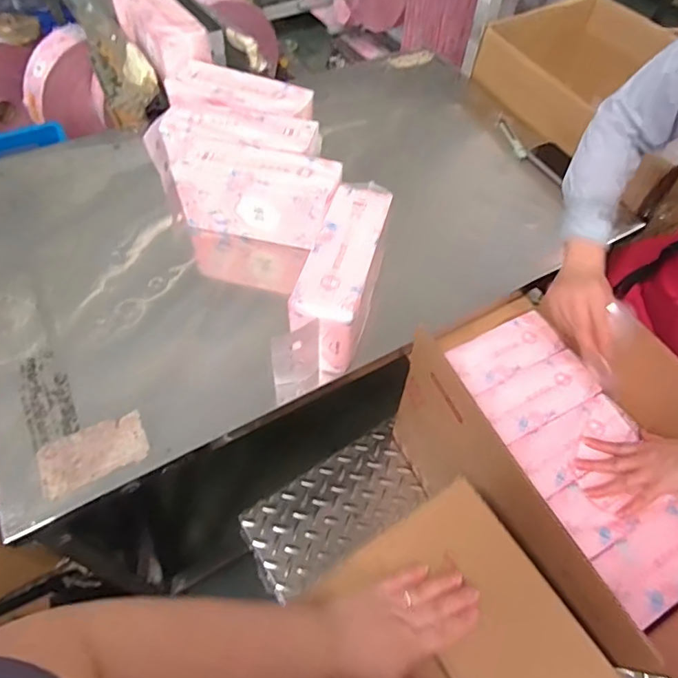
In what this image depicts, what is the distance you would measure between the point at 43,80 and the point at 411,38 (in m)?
1.45

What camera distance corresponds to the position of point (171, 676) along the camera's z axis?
380 mm

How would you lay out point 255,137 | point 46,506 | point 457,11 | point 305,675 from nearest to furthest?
point 305,675 → point 46,506 → point 255,137 → point 457,11

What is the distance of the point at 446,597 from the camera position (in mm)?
522

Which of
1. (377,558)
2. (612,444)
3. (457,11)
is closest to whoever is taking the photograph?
(377,558)

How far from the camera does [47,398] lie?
0.73 m

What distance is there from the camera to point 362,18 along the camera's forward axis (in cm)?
236.0

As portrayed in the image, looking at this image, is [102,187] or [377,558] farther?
[102,187]

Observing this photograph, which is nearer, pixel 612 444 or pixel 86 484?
pixel 86 484

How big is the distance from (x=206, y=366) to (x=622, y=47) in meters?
1.38

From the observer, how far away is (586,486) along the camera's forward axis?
0.74 metres

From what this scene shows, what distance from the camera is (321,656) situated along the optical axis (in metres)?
0.45

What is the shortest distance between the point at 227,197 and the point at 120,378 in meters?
0.33

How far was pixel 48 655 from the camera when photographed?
1.130 ft

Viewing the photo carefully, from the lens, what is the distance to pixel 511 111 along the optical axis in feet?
3.74

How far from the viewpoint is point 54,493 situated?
667 millimetres

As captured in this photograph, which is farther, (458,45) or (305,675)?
(458,45)

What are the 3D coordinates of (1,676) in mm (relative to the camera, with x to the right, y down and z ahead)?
(-174, 173, 285)

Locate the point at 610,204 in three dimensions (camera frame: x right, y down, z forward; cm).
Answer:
(38.2, -19.0, 71.0)

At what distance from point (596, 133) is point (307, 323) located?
48.7 cm

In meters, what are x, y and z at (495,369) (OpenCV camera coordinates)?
(0.253, 0.047, 0.836)

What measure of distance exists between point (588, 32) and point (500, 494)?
1316 mm

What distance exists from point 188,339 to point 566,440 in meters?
0.58
